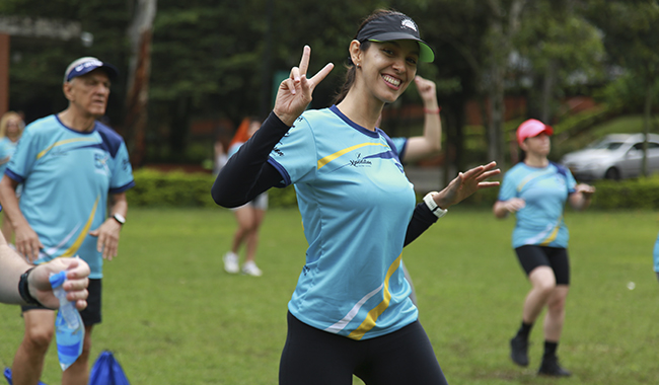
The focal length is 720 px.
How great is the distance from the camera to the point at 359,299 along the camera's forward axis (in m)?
2.84

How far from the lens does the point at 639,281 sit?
11016 millimetres

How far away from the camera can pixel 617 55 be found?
25625 mm

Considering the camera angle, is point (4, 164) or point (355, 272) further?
point (4, 164)

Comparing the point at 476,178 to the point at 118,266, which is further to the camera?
the point at 118,266

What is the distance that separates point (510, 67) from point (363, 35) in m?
22.6

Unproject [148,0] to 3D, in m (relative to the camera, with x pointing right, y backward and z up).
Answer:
(-6.19, -24.45, 6.57)

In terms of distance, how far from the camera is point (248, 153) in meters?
2.49

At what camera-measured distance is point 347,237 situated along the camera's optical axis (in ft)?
9.23

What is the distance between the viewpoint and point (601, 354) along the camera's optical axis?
22.4ft

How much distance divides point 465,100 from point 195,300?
2010 cm

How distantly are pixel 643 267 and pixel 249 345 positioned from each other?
326 inches

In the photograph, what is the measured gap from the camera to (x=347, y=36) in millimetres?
23266

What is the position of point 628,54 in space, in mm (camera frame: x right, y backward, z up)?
(10392, -24891, 4817)

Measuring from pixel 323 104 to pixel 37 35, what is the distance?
11.0 meters

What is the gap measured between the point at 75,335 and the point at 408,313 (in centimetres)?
143

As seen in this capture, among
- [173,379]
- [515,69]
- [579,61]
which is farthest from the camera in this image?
[515,69]

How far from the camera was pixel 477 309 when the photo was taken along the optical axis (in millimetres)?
8750

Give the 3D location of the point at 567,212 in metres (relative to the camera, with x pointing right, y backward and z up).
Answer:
(7.54, -22.67, -0.63)

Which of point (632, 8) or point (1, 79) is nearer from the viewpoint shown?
point (1, 79)

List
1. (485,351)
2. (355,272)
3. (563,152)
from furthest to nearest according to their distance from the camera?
(563,152) > (485,351) > (355,272)

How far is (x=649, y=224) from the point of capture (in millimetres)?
19766

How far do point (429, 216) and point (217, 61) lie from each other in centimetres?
2966
